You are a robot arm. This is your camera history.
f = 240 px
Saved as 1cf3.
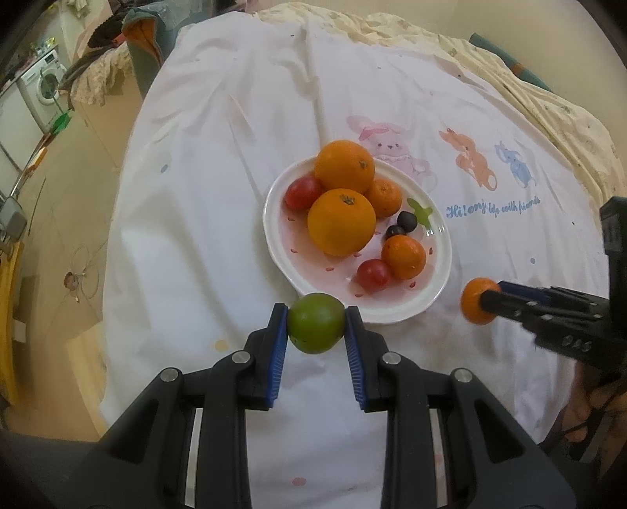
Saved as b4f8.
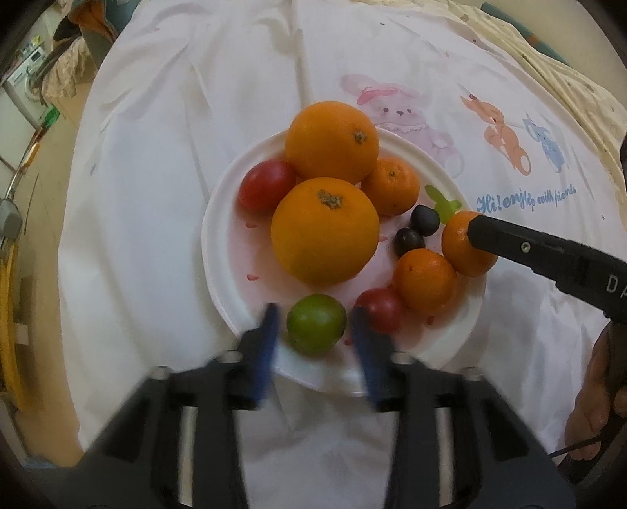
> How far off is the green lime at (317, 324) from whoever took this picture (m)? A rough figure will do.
From where the picture was taken, the green lime at (317, 324) is about 0.11 metres away.
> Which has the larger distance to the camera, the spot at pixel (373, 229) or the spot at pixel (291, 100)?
Measured from the camera, the farther of the spot at pixel (373, 229) and the spot at pixel (291, 100) is the spot at pixel (291, 100).
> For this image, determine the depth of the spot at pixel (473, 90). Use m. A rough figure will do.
By my estimate, the spot at pixel (473, 90) is 0.25 metres from the camera.
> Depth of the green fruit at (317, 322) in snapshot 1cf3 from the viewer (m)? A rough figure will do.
The camera depth at the green fruit at (317, 322) in snapshot 1cf3 is 0.11 metres.
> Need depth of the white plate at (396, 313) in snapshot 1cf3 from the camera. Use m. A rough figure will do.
The white plate at (396, 313) in snapshot 1cf3 is at a depth of 0.19 metres.
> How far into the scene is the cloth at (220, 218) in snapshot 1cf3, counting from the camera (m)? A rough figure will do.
The image puts the cloth at (220, 218) in snapshot 1cf3 at a depth of 0.21 metres.
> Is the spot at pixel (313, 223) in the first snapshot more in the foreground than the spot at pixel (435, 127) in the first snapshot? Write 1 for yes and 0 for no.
1
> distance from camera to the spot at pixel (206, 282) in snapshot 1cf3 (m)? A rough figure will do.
Relative to the camera, the spot at pixel (206, 282) in snapshot 1cf3 sits at a depth of 0.18 metres.
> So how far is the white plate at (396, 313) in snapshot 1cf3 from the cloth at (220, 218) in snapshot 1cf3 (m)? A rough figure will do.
Between the white plate at (396, 313) in snapshot 1cf3 and the cloth at (220, 218) in snapshot 1cf3, the distance is 0.17 metres.
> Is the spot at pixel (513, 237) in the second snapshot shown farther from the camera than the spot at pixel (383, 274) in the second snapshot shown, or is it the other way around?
Between the spot at pixel (513, 237) in the second snapshot shown and the spot at pixel (383, 274) in the second snapshot shown, the one lying at greater depth is the spot at pixel (383, 274) in the second snapshot shown.
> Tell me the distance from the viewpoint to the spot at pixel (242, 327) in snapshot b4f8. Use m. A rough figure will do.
Along the camera's viewing axis, the spot at pixel (242, 327) in snapshot b4f8 is 0.11 metres out.
